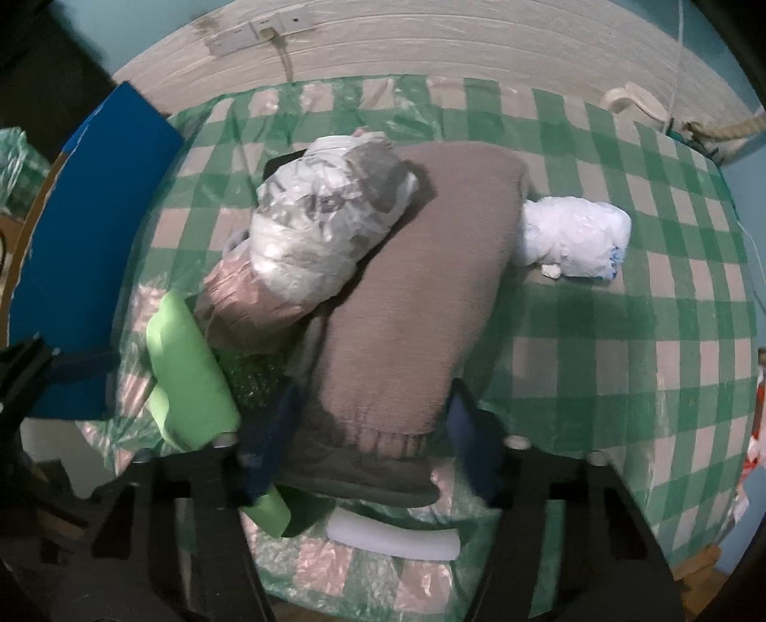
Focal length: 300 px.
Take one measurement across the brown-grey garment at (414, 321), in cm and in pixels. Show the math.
True size ≈ 5.4 cm
Edge pixels: (345, 298), (474, 341)
Size in pixels = sqrt((474 - 345)^2 + (341 - 298)^2) = 136 px
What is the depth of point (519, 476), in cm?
6.0
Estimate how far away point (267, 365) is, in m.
0.155
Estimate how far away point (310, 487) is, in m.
0.089
